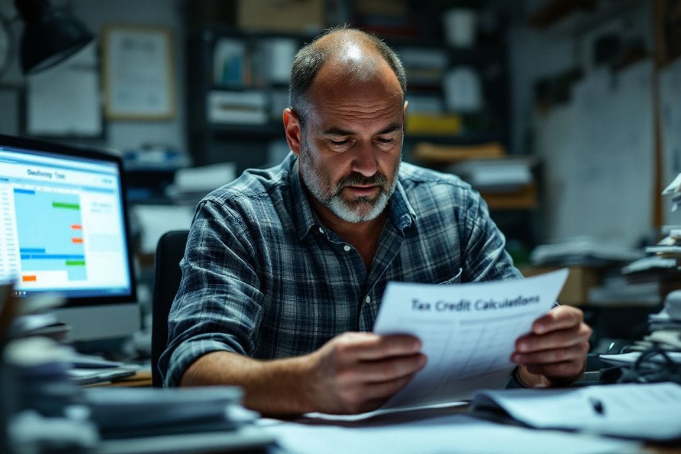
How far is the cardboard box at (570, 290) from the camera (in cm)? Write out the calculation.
Edge pixels: (521, 271), (602, 272)
Physical size ≈ 28.2 cm
Size in pixels = √((602 − 521)² + (272 − 271)²) = 81 px
Focal length ≈ 720 px
Distance = focal length × physical size ÷ size in pixels = 720 × 28.2 ÷ 81 = 250.7 cm
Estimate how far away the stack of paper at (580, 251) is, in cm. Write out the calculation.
Edge pixels: (530, 253), (644, 253)
Physical size ≈ 39.0 cm
Size in pixels = 644 − 530 = 114 px
Distance = focal length × physical size ÷ size in pixels = 720 × 39.0 ÷ 114 = 246.3 cm
